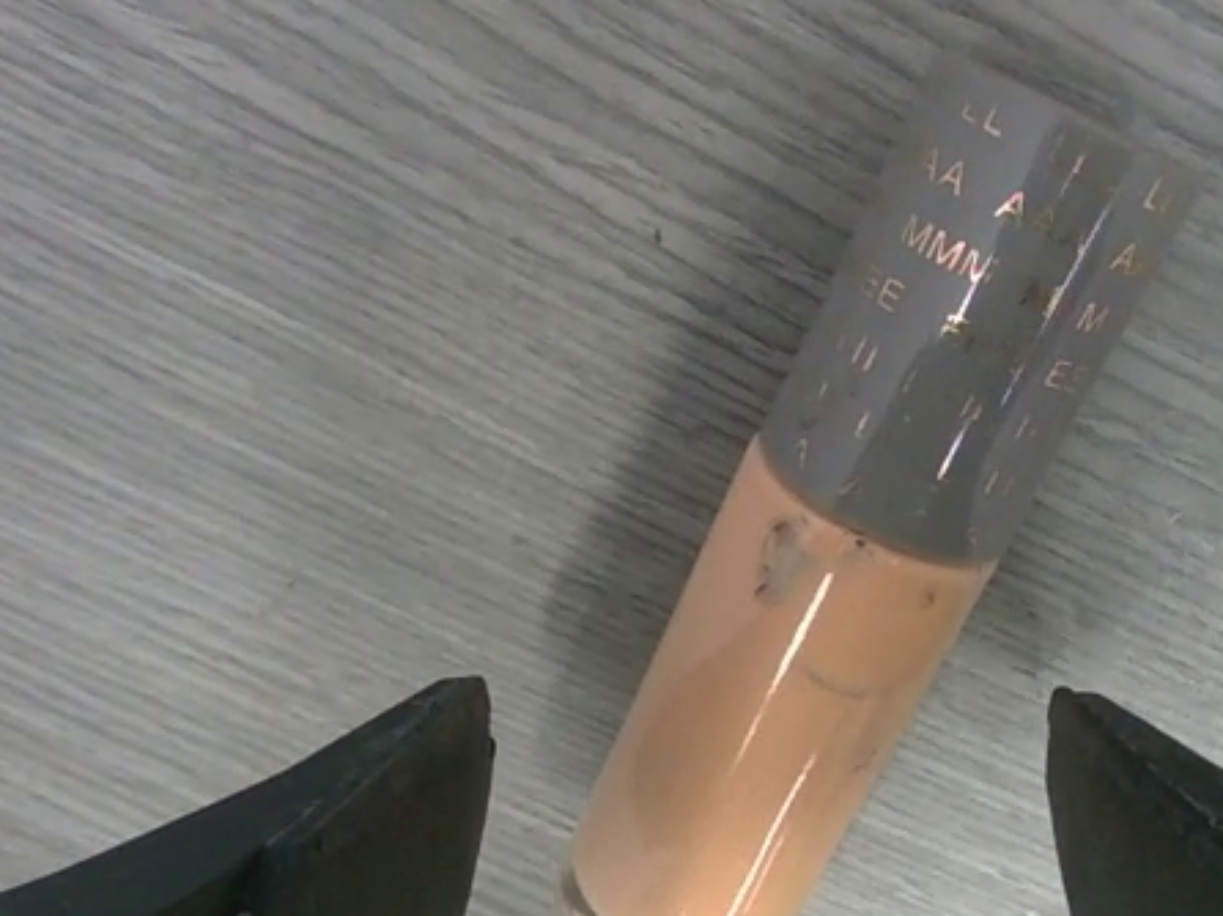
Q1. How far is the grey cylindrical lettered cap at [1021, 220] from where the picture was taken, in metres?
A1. 0.110 m.

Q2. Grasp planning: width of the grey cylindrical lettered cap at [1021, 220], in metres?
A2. Around 0.028 m across.

